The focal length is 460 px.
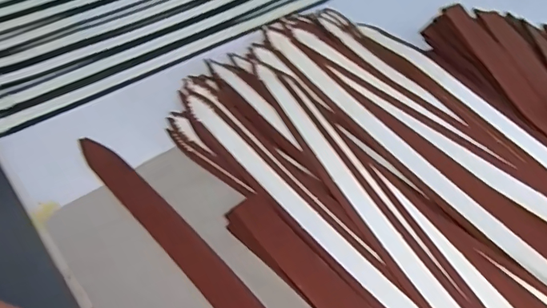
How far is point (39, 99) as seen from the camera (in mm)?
542

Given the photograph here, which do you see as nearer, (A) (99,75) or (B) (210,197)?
(B) (210,197)

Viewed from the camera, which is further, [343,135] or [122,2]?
[122,2]

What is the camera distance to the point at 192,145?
52.6 cm

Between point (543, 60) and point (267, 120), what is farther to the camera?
point (543, 60)

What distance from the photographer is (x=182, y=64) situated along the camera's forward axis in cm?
63.0

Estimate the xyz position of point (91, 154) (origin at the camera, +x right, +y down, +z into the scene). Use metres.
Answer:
(-0.206, 0.001, 0.511)

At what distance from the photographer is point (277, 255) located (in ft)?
1.443

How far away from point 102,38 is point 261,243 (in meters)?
0.392

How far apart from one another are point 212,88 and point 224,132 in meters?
0.059

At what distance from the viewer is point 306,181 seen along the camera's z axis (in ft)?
1.597

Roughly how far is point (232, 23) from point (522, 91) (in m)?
0.406

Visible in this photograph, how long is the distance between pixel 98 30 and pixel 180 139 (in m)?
0.254

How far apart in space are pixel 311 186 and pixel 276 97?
0.415 feet

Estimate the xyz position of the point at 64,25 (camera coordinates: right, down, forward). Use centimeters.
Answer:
(-30.6, -18.8, 65.4)

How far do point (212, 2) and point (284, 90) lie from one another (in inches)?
10.13

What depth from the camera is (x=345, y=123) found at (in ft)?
1.825

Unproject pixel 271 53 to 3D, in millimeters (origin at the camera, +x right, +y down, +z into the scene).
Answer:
(-3, -132, 600)

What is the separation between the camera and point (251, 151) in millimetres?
512

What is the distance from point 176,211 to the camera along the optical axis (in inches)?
18.78

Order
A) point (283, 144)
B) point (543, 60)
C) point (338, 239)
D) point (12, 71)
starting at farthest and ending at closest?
point (543, 60) > point (12, 71) > point (283, 144) > point (338, 239)

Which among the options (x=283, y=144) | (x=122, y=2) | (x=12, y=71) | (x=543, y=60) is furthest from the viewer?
(x=122, y=2)

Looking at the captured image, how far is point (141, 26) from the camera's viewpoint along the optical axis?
2.217 feet
